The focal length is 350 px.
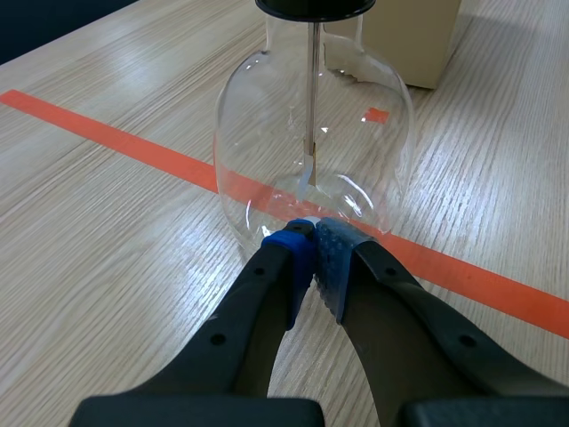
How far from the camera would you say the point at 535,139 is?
238mm

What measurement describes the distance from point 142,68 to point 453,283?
336 mm

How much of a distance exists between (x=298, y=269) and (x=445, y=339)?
0.06 meters

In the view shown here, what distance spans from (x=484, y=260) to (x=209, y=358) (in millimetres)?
159

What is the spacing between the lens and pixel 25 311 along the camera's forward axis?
17.6cm

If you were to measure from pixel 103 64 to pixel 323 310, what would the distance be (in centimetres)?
34.3

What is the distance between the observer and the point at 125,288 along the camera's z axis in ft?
0.59

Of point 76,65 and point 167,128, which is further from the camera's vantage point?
point 76,65

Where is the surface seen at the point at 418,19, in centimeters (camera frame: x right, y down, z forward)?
(9.6, -14.7, 25.3)

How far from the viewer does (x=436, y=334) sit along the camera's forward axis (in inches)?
3.15

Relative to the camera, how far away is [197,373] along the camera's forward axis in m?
0.07

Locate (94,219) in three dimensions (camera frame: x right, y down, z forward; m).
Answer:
(-0.119, -0.001, 0.215)

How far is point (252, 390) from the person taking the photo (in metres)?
0.08

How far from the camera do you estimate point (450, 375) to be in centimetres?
7.4

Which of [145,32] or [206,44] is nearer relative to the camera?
[206,44]

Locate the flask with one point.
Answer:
[311, 133]

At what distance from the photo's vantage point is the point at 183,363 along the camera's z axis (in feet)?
0.24

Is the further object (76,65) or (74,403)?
(76,65)
